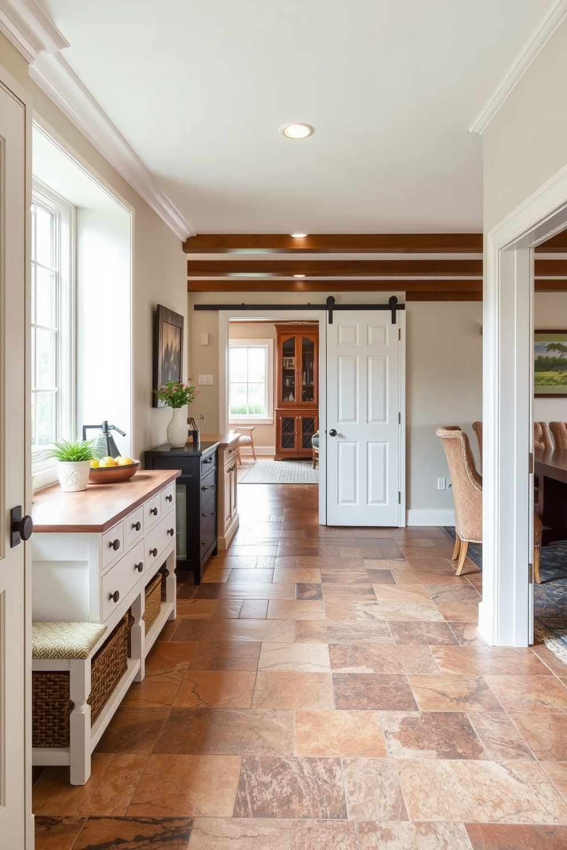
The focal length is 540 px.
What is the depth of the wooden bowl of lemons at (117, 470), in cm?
268.4
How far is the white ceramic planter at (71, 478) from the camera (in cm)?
244.9
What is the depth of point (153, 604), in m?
2.734
